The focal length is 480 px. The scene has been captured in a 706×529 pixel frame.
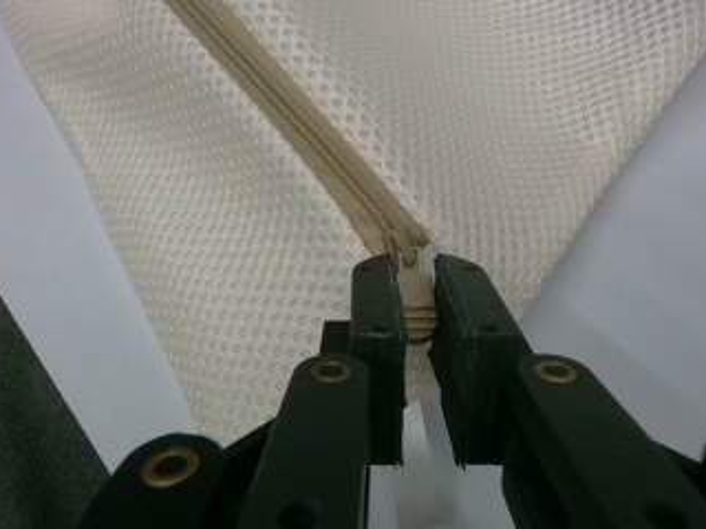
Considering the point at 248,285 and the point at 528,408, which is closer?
the point at 528,408

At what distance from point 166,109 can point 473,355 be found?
0.143m

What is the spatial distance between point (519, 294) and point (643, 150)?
88mm

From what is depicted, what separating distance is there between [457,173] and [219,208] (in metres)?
0.077

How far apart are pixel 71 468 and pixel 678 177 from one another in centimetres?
25.0

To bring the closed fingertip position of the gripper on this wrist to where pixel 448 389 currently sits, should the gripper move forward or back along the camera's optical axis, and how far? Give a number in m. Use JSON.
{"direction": "back", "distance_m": 0.027}

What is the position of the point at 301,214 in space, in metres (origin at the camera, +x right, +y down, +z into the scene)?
(-0.015, -0.014, 0.138)

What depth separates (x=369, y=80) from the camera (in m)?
0.158

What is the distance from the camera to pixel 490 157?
0.538 feet

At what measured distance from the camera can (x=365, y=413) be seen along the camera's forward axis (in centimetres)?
6.3

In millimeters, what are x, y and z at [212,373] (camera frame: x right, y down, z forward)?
(-40, 32, 141)

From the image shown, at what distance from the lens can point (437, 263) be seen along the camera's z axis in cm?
9.7

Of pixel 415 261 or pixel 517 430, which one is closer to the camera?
pixel 517 430

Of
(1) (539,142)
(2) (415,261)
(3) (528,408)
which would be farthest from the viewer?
(1) (539,142)

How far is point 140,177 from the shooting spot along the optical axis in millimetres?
171

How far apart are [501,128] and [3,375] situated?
220mm

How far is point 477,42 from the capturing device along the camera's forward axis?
0.617ft

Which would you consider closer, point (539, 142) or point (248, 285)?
point (248, 285)

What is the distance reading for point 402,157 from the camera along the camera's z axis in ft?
0.468

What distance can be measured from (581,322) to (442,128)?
8.0 centimetres

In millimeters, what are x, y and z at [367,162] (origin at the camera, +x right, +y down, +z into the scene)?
(4, -30, 138)

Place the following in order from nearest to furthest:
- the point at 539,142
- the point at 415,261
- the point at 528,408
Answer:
the point at 528,408, the point at 415,261, the point at 539,142

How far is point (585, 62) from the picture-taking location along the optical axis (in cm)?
18.0

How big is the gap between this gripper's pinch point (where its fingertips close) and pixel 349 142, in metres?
0.054

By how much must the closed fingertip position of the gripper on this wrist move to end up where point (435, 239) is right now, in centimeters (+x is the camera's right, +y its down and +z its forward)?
(0.8, -1.3, 1.0)

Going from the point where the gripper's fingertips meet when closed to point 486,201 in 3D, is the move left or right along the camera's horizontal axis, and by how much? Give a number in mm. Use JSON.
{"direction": "right", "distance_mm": 28}

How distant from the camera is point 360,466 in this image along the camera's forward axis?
5.5cm
